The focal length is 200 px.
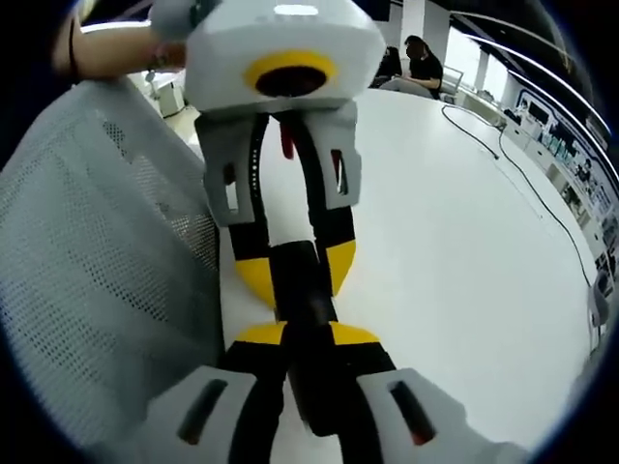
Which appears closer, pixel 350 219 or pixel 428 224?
pixel 350 219

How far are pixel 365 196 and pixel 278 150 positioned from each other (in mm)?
149

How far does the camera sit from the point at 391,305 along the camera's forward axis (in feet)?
0.475

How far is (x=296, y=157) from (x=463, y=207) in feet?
0.795

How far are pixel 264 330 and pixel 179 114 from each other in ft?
15.402

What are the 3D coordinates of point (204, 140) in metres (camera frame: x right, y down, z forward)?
(-0.053, -0.047, 0.089)

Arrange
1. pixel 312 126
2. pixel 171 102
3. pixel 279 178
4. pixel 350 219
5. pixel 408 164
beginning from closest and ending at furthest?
pixel 312 126
pixel 350 219
pixel 279 178
pixel 408 164
pixel 171 102

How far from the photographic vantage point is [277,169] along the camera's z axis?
0.252m

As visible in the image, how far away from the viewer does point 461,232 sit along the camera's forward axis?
0.617ft

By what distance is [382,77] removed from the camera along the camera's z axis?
5.996 feet

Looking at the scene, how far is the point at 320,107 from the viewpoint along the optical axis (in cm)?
9.4

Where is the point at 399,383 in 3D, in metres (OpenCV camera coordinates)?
(0.031, 0.052, 0.049)

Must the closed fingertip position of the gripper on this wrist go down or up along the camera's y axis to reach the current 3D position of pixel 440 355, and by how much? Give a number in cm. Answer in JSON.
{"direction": "down", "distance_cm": 4.4}

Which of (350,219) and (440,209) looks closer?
(350,219)

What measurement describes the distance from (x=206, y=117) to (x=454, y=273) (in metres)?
0.231

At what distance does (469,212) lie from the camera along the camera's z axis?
0.208m

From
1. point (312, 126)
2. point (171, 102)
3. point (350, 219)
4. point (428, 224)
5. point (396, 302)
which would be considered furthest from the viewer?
point (171, 102)

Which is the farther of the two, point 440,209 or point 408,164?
point 408,164

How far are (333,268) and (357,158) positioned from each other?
0.071 m

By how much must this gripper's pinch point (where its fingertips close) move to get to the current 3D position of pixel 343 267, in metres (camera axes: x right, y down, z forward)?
(0.013, -0.031, 0.005)

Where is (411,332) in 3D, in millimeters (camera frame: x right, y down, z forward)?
(81, 79, 130)

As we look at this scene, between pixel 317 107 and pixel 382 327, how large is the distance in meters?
0.153

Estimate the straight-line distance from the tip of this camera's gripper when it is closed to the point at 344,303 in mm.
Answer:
27

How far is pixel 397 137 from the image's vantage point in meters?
0.324

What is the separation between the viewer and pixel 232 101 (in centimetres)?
6.5

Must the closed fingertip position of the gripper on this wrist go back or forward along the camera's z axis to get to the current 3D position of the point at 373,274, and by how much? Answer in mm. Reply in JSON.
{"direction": "forward", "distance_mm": 35}

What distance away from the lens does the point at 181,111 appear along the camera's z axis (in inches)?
126.57
